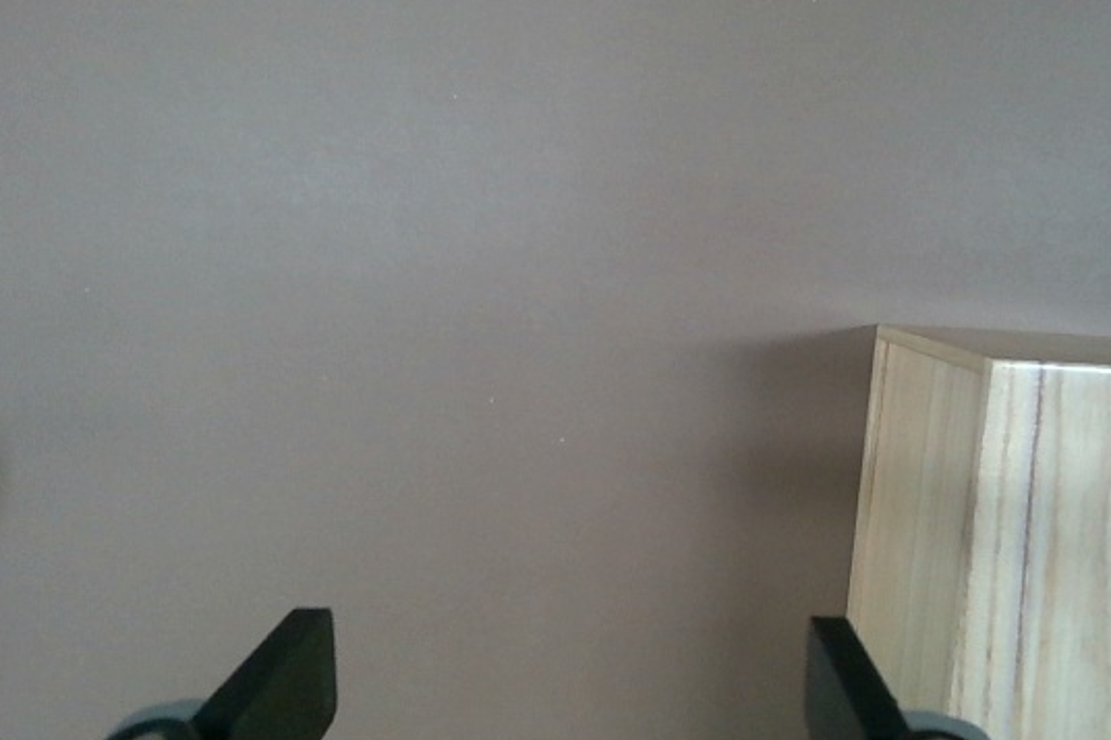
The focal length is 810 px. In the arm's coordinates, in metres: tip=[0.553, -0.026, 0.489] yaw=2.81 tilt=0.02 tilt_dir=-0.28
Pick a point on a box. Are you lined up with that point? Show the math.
Box: pixel (1070, 556)
Where the gripper would land: (619, 381)
Offset right in the image ≈ 0.258 m
Offset up in the image ≈ -0.080 m
Image right, in the arm's axes = (cos(yaw), sin(yaw)) = (cos(2.81), sin(2.81)) = (-0.946, 0.326)
Image up, in the arm's axes = (-sin(yaw), cos(yaw)) = (-0.326, -0.946)
Move = offset right × image right + offset up × image up = 0.258 × (-0.946, 0.326) + (-0.080) × (-0.326, -0.946) = (-0.218, 0.160) m
Goal = tip + move = (0.553, -0.026) + (-0.218, 0.160) = (0.335, 0.134) m
Distance to move = √((-0.218)² + 0.160²) = 0.270 m
Lined up (within 0.02 m)? 0.270 ≥ 0.02, so no
